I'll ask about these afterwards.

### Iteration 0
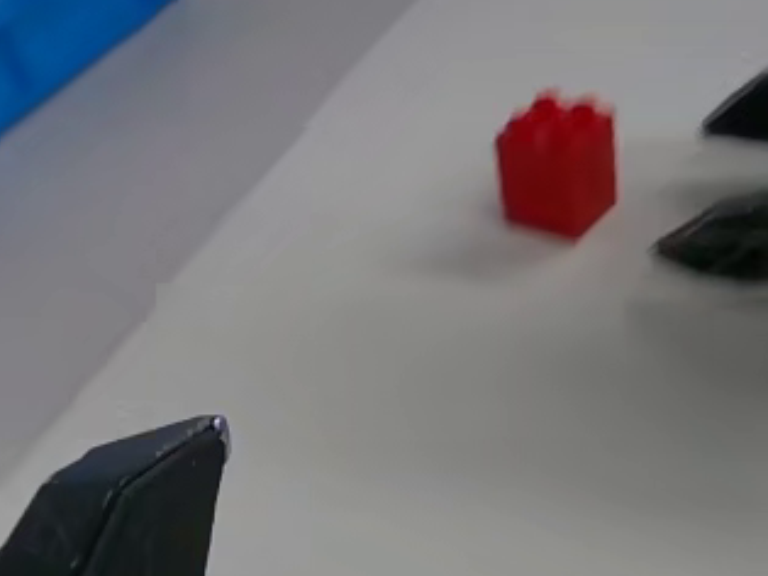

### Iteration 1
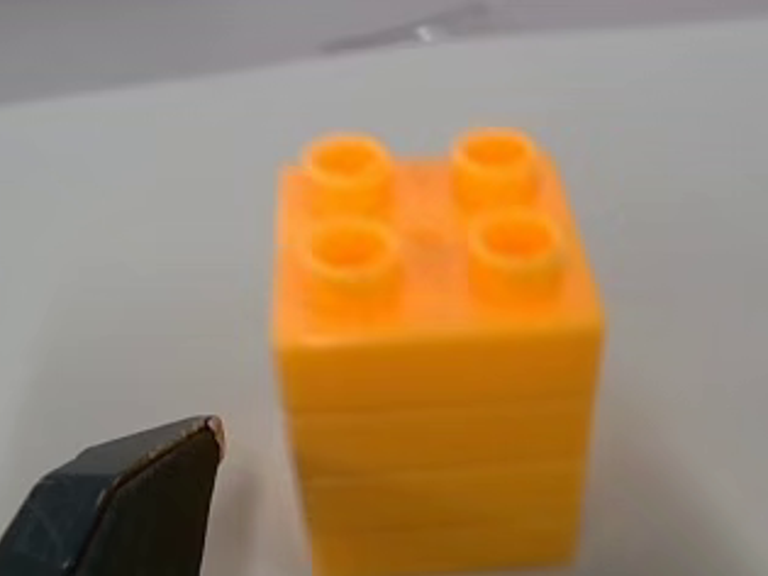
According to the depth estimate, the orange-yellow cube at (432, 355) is 0.09m from the camera.
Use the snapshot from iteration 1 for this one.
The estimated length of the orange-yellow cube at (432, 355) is 0.05m.
